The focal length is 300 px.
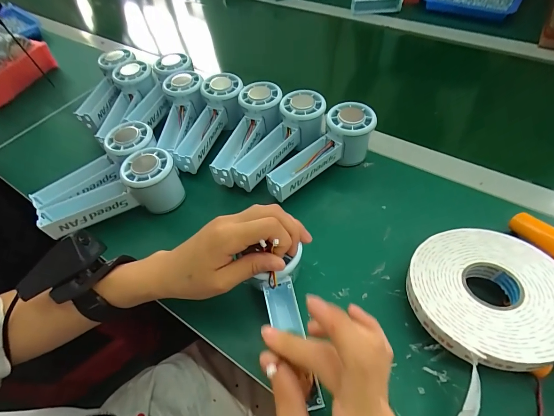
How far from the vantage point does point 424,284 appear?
251 millimetres

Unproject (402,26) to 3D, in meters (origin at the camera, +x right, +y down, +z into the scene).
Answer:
(0.284, -0.412, 0.673)

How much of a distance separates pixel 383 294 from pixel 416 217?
153 millimetres

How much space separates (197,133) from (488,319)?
36.3 centimetres

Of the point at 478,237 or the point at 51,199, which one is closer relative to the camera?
the point at 478,237

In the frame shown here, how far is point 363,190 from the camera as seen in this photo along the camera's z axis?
385 millimetres

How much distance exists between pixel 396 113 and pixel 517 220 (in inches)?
34.21

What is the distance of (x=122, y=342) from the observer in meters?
0.808

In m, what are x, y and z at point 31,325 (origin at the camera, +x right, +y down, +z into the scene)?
(-0.223, 0.107, 0.270)

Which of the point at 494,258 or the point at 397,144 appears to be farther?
the point at 397,144

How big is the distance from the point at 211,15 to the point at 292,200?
0.980 metres

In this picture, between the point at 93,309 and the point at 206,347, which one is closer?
the point at 93,309

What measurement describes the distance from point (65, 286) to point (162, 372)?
20.5 centimetres

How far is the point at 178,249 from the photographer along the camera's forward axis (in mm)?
260

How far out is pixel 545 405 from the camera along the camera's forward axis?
22.2 centimetres

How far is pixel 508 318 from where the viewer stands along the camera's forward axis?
224 millimetres

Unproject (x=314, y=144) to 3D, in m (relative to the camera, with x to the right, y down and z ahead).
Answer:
(0.046, -0.077, 0.358)

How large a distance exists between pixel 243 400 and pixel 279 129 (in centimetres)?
35.5

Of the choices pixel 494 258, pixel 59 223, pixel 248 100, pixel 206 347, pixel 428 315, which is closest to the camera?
pixel 428 315

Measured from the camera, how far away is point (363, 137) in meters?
0.345

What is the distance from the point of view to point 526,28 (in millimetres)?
639

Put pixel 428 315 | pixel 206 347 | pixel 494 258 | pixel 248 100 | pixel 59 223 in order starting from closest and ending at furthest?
1. pixel 428 315
2. pixel 494 258
3. pixel 59 223
4. pixel 248 100
5. pixel 206 347

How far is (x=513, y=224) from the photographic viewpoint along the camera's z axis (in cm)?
30.4
